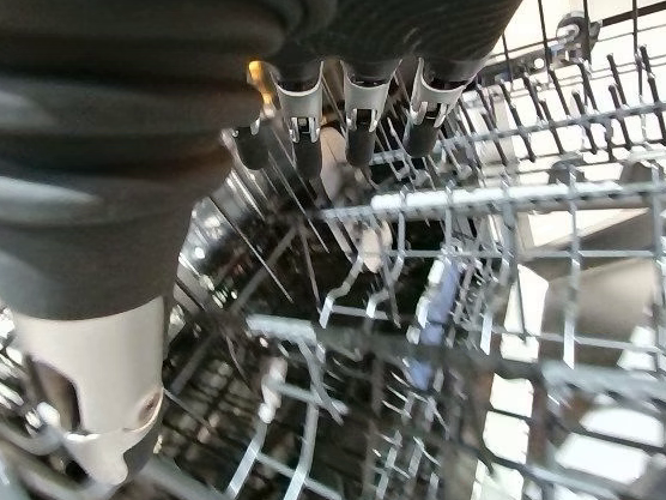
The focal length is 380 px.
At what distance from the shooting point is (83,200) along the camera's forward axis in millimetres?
44

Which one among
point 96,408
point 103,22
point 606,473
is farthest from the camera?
point 606,473

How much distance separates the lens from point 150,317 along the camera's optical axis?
0.062 meters

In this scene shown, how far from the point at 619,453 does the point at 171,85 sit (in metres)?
0.160

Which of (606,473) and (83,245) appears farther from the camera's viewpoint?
(606,473)

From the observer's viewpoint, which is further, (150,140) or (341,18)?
(341,18)

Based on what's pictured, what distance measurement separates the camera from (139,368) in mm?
65

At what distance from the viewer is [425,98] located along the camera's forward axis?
5.77 inches

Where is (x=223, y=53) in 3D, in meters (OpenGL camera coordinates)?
(-0.015, 0.027, -0.052)

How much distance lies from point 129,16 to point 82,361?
0.050 m

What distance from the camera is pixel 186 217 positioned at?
60mm

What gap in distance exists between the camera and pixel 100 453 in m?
0.072

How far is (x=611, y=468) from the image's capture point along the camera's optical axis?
12.7 centimetres

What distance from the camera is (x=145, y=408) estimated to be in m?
0.071

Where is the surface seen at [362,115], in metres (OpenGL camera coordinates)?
(0.013, 0.059, -0.170)

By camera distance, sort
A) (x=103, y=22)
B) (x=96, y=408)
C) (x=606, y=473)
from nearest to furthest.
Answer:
(x=103, y=22), (x=96, y=408), (x=606, y=473)

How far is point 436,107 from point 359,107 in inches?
1.25

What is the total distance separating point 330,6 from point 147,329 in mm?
63

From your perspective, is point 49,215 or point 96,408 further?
point 96,408

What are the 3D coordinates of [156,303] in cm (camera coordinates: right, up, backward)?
(-3.0, -0.9, -6.2)

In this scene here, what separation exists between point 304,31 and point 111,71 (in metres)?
0.039

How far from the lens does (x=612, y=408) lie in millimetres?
118

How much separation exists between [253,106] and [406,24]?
0.132 ft
